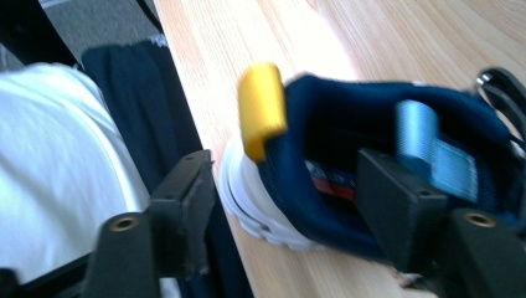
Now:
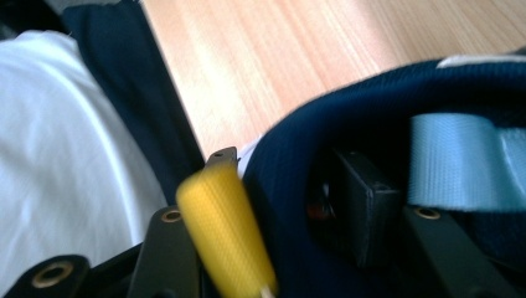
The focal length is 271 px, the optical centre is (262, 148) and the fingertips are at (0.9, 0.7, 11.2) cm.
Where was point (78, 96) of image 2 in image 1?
[93, 128]
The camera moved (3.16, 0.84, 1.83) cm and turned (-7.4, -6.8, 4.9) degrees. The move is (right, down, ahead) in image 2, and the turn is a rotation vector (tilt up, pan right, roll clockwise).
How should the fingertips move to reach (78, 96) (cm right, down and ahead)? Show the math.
Same point in image 1: (93, 128)
Lens distortion: small
With the camera's turn undone = (93, 128) rotated by (7.4, 6.8, -4.9) degrees = (130, 107)
Disparity in x = 130 − 78 = 52 px
Pixels from centre = 130 − 262 = -132 px
Depth = (focal length × move right − pixels from centre × move ahead) / disparity = (271 × 3.16 − (-132) × 1.83) / 52 = (856.36 − (-241.56)) / 52 = 1097.92 / 52 = 21.1 cm
Right of the camera ≈ -14.5 cm
Down from the camera ≈ -4.2 cm
From the fingertips = (right, down, depth) − fingertips = (-14.5, -4.2, 21.1) − (0.9, 0.7, 11.2) = (-15.4, -4.9, 9.9) cm
Between the fingers? no
